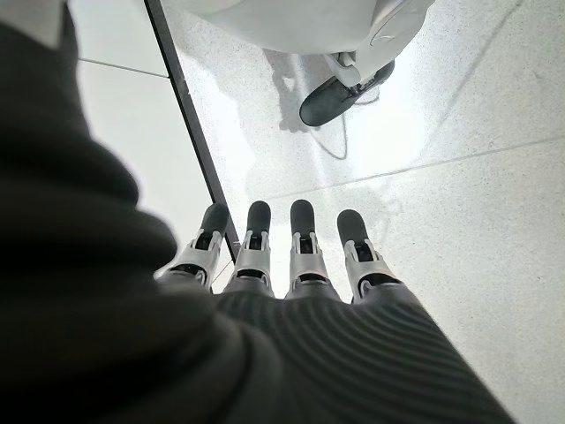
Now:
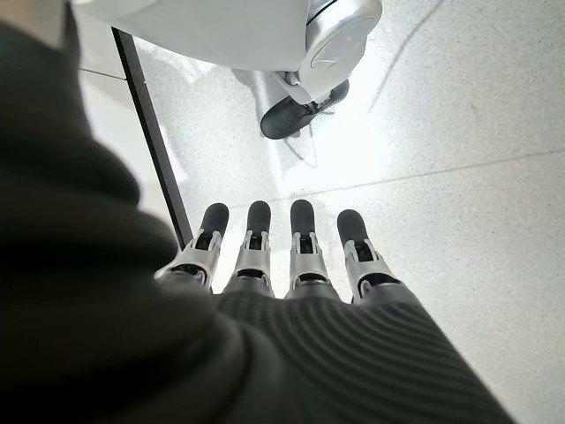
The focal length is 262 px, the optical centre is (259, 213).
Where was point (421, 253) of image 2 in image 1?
[479, 239]
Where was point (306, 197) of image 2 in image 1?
[349, 184]
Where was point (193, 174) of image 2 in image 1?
[233, 166]
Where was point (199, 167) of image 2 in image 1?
[238, 159]
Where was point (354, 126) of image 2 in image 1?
[401, 106]
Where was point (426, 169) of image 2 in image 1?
[485, 147]
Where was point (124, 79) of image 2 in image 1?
[166, 76]
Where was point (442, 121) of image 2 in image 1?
[502, 94]
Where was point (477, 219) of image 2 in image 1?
[543, 201]
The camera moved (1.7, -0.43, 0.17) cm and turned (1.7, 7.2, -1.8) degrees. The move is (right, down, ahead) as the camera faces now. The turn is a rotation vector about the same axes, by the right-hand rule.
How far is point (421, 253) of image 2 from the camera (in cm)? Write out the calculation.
Same point in image 1: (479, 239)
Lens distortion: small
Corrected for the turn = (479, 239) rotated by (-1.7, -7.2, 1.8) degrees = (428, 250)
Shift in x = 428 - 421 = 7 px, too small to triangulate
Depth by eye: about 54.7 cm
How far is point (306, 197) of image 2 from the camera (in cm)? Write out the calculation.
Same point in image 1: (349, 184)
Lens distortion: small
Corrected for the turn = (349, 184) rotated by (-1.7, -7.2, 1.8) degrees = (314, 195)
Shift in x = 314 - 306 = 8 px, too small to triangulate
Depth by eye: about 56.2 cm
